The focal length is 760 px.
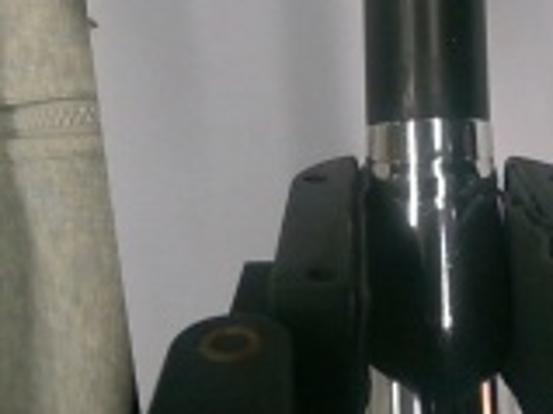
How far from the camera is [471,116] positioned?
8.0 cm

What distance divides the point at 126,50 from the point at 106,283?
3.27 inches

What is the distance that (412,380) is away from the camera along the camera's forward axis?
0.081 m

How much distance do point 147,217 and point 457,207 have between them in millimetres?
166

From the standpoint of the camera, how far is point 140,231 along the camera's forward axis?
23.6 centimetres

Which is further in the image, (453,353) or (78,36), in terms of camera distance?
(78,36)

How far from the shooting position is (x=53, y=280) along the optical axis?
0.277m

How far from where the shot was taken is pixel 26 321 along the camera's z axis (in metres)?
0.286

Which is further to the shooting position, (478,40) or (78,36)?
(78,36)

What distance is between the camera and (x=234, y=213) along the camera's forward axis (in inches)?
8.83

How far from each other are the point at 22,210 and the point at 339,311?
231 millimetres

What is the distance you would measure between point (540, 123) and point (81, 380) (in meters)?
0.184

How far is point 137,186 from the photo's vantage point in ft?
0.773

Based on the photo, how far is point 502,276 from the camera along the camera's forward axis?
3.18 inches

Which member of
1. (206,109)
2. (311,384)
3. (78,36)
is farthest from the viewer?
(78,36)

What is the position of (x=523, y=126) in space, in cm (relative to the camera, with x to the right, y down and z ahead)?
(6.5, -2.1, 19.3)

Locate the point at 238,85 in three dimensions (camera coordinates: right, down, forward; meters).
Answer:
(-0.010, -0.035, 0.221)

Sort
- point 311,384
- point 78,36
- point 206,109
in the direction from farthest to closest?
point 78,36
point 206,109
point 311,384

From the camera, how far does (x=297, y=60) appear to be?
214mm

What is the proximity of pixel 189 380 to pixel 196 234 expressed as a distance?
166 millimetres

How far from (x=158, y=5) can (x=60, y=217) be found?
0.086 m

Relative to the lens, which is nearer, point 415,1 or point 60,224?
point 415,1

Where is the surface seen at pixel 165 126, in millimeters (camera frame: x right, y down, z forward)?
(-32, -24, 231)
